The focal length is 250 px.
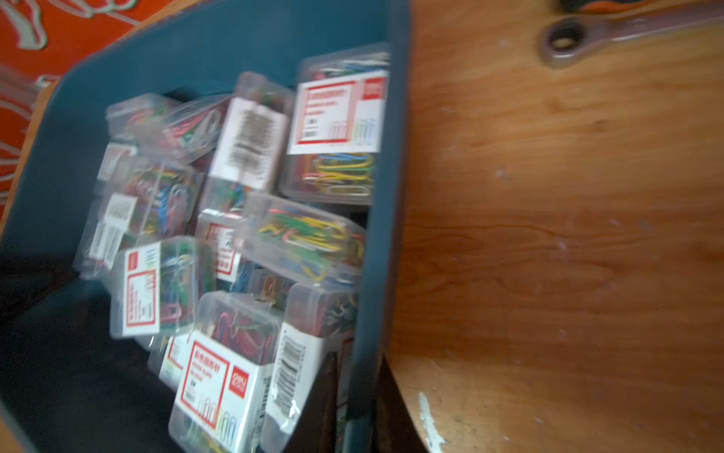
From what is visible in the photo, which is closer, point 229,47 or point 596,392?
point 596,392

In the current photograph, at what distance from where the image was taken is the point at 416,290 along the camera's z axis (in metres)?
0.144

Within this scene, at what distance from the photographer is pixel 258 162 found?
0.152 m

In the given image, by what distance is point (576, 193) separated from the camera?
122mm

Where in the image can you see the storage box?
(385, 235)

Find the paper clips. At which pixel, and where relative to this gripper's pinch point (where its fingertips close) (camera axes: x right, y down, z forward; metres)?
(235, 196), offset (-0.073, -0.065, 0.058)

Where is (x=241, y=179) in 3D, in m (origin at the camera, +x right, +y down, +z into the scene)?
(-0.067, -0.023, 0.151)

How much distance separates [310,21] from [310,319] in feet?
0.489

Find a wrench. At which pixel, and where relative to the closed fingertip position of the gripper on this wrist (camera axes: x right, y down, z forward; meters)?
(607, 31), offset (0.124, -0.137, 0.029)

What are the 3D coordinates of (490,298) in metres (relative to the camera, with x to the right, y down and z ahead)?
(0.069, 0.036, 0.129)

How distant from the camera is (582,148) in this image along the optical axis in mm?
125

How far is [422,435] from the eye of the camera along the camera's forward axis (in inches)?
5.07

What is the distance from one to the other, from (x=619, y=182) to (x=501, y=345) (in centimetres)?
8.9

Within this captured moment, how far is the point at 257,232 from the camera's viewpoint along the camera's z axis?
13.8 centimetres

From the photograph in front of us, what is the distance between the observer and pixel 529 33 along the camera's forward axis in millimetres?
146

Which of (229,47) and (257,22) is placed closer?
(257,22)

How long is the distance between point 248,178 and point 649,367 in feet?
0.670

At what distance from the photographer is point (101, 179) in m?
0.251

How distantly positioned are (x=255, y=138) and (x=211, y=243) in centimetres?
6.8

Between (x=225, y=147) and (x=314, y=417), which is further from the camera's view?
(x=225, y=147)
